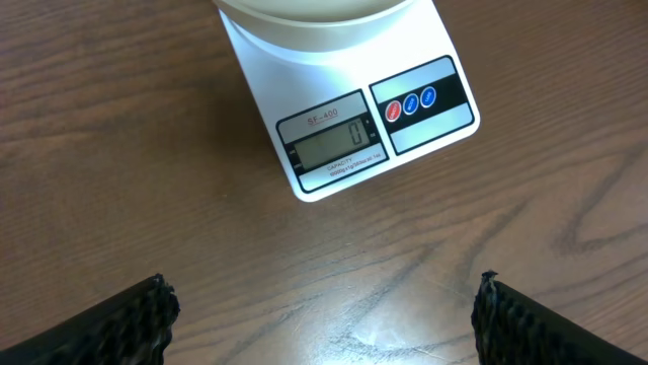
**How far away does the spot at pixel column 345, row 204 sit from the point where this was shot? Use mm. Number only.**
248

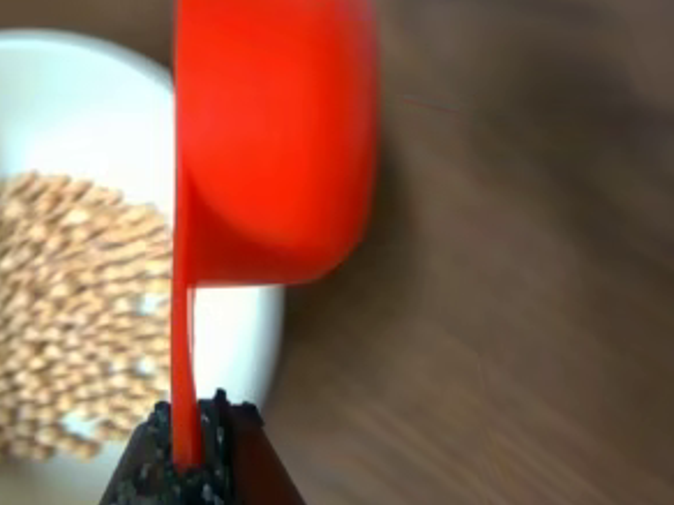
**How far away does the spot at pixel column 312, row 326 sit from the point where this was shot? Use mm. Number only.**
313

